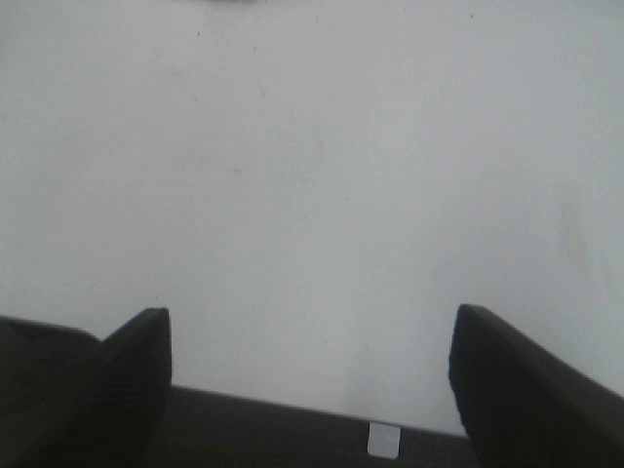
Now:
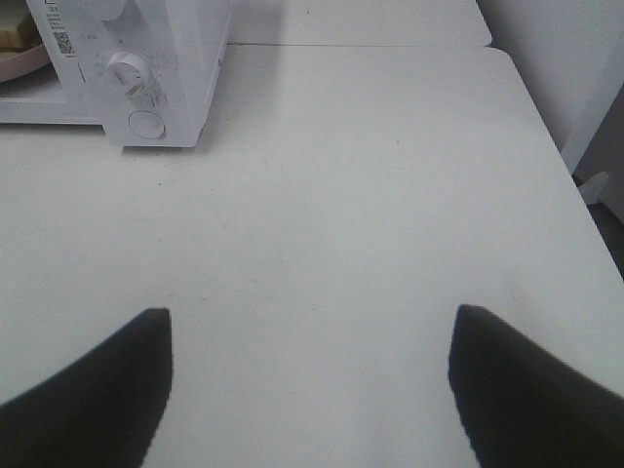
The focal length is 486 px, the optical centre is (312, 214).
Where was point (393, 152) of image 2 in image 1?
[465, 30]
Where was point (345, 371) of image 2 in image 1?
[373, 267]
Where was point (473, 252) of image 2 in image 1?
[533, 160]
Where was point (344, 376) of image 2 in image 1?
[371, 271]
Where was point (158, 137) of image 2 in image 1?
out of view
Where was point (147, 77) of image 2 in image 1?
out of view
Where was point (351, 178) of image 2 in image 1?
[412, 56]
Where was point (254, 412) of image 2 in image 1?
[277, 292]
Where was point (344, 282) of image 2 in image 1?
[386, 174]
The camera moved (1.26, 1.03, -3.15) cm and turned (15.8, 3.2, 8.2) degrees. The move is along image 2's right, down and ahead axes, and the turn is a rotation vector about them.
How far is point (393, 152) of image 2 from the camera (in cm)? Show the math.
Match in image 1: (465, 30)
Lens distortion: small
With the camera's turn undone = (465, 30) rotated by (-15.8, -3.2, -8.2) degrees = (410, 157)
Disparity in x = 410 - 393 = 17 px
Pixels from centre = 410 - 312 = 98 px
Depth = (focal length * move right - pixels from centre * move ahead) / disparity = (486 * 1.26 - 98 * (-3.15)) / 17 = (612.36 - (-308.7)) / 17 = 921.06 / 17 = 54.2 cm
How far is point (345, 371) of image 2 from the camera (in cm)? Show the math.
Match in image 1: (373, 267)
Lens distortion: small
With the camera's turn undone = (373, 267) rotated by (-15.8, -3.2, -8.2) degrees = (366, 401)
Disparity in y = 401 - 371 = 30 px
Pixels from centre = 401 - 214 = 187 px
Depth = (focal length * move down - pixels from centre * move ahead) / disparity = (486 * 1.03 - 187 * (-3.15)) / 30 = (500.58 - (-589.05)) / 30 = 1089.63 / 30 = 36.3 cm
